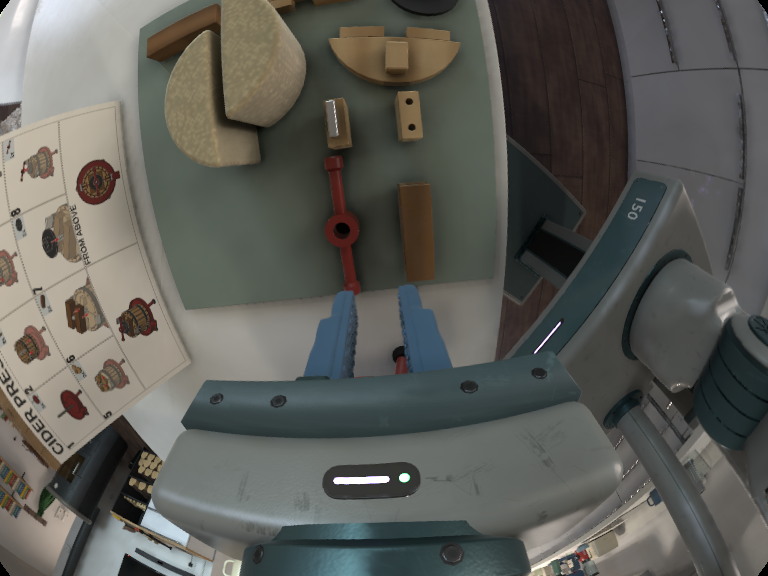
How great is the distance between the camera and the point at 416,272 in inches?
11.46

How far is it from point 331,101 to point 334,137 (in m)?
0.030

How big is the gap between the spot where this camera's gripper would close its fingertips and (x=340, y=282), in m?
0.170

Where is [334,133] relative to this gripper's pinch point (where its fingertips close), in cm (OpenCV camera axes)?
(-3.5, -13.0, 3.4)

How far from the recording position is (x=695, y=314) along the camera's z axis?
0.522 ft

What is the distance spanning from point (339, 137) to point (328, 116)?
2.2 centimetres

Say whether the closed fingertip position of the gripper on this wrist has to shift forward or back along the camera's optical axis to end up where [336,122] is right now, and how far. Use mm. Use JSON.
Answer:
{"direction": "forward", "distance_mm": 31}

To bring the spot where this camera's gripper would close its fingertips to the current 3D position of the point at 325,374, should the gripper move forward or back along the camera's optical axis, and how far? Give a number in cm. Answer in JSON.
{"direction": "back", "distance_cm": 6.8}

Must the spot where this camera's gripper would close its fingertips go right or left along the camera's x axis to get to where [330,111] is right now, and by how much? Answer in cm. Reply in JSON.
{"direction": "left", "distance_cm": 3.8}

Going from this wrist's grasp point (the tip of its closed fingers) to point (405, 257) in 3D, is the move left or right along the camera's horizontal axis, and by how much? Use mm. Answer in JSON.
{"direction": "right", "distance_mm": 25}

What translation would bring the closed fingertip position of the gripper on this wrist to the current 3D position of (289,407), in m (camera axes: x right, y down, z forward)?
(-0.021, 0.022, -0.097)

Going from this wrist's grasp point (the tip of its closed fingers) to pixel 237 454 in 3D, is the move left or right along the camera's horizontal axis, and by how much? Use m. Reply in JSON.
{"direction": "left", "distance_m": 0.030}

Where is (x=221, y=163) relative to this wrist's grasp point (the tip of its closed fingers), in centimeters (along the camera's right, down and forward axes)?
(-12.2, -10.5, 1.8)

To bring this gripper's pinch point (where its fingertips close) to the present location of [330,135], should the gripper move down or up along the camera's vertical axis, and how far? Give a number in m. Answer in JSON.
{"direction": "up", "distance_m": 0.128}

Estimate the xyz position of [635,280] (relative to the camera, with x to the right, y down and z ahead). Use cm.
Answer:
(27.5, -0.8, 22.5)

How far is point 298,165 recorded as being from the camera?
0.877 feet

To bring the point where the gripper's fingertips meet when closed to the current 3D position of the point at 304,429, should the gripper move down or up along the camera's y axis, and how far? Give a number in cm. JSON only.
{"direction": "down", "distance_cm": 2.5}

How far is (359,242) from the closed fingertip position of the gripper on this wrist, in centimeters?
15.6

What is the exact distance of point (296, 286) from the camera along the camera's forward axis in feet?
1.070

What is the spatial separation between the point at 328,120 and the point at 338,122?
0.012 metres
